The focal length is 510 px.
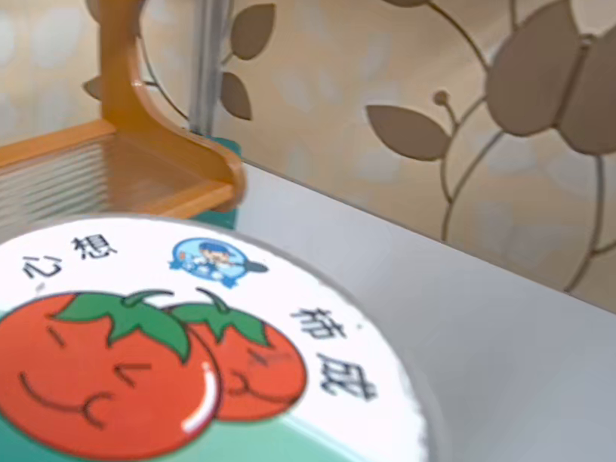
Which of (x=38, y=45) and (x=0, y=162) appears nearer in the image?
(x=0, y=162)

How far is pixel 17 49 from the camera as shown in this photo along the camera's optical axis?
530 mm

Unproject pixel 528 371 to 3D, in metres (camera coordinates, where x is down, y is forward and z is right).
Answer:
(0.103, 0.489, 0.162)

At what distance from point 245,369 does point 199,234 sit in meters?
0.036

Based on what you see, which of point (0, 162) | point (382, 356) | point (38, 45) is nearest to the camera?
point (382, 356)

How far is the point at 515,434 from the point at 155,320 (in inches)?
15.91

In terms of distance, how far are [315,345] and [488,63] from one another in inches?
24.56

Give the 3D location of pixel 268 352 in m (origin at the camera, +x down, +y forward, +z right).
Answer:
(0.017, 0.081, -0.007)

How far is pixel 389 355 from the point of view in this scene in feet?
0.296

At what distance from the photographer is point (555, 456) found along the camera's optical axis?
42.4 cm

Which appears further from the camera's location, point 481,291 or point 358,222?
point 358,222

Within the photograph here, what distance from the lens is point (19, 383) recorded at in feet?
0.193

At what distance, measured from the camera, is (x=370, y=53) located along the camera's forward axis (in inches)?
27.78

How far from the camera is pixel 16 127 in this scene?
56.3 cm

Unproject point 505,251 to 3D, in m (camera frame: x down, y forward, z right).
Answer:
(0.019, 0.708, 0.217)

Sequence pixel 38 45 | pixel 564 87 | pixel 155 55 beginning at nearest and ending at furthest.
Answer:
pixel 38 45, pixel 564 87, pixel 155 55

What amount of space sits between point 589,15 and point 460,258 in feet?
0.830

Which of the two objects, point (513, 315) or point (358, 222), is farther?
point (358, 222)

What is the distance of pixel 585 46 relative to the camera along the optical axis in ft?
1.977

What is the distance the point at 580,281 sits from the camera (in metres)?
0.681

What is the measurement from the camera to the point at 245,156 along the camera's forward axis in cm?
86.4

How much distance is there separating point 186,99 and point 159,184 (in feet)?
1.789

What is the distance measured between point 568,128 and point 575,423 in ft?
0.995
